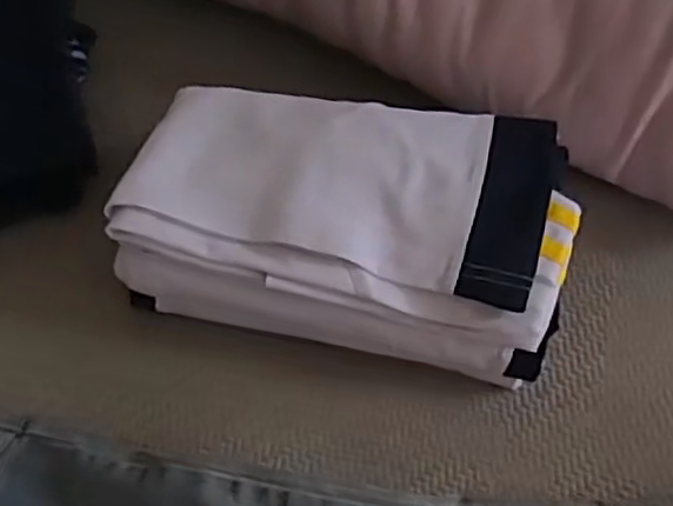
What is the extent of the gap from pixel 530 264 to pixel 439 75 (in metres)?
0.170

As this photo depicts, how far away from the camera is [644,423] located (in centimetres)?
47.0

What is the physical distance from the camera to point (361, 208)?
44.8 cm

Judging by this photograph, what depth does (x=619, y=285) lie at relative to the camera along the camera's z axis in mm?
518

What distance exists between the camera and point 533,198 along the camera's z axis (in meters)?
0.443

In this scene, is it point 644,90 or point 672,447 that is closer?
point 672,447

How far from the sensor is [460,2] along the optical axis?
0.508m

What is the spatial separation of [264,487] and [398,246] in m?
0.146

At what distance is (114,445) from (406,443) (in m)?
0.167

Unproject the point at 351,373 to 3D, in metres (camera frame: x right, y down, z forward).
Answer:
(0.009, 0.075, 0.496)

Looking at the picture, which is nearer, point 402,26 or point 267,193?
point 267,193

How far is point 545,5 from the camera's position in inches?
19.37

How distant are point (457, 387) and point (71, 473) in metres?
0.228

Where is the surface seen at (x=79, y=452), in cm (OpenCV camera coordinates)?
(-14.4, 11.2, 44.4)

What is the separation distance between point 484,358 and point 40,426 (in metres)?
0.262

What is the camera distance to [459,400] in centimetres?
48.0

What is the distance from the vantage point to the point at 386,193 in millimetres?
452

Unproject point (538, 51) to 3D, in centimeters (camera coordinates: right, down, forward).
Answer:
(12.7, -12.7, 49.9)

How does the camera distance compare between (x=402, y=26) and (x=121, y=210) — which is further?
(x=402, y=26)

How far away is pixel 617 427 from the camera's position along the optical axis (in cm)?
46.8

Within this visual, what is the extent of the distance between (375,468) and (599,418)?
0.135 metres
